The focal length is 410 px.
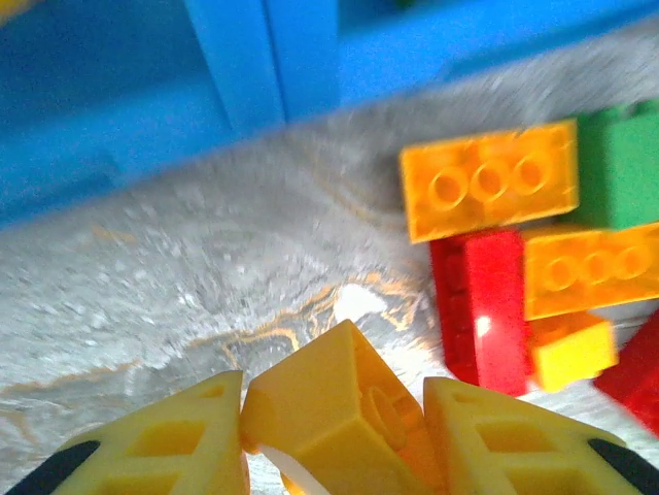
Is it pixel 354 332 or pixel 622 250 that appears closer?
pixel 354 332

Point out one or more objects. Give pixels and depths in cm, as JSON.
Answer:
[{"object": "tabletop", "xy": [155, 279], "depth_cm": 14.8}, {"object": "yellow brick", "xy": [340, 407], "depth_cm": 7.1}, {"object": "blue tray", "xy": [268, 63], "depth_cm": 7.7}]

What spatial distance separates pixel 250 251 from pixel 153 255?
0.035 meters

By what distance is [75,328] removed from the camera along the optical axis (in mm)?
146

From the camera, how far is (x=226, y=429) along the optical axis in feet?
0.220

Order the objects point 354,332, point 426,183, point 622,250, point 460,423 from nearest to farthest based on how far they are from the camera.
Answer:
point 460,423 → point 354,332 → point 426,183 → point 622,250

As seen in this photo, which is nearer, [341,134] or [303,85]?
[303,85]

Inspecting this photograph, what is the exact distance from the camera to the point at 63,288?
0.468ft

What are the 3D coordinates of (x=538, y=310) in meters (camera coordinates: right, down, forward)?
(0.078, 0.024, 0.154)

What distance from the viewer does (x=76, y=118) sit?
0.084 metres

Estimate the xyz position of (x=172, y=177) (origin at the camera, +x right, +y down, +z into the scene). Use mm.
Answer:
(-57, -25, 142)

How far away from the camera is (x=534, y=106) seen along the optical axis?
16.2 centimetres

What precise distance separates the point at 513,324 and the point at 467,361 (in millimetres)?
22

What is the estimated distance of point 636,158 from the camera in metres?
0.139

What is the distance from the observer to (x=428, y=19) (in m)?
0.094

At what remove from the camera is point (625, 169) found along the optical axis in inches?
5.47

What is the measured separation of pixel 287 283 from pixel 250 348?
30 millimetres
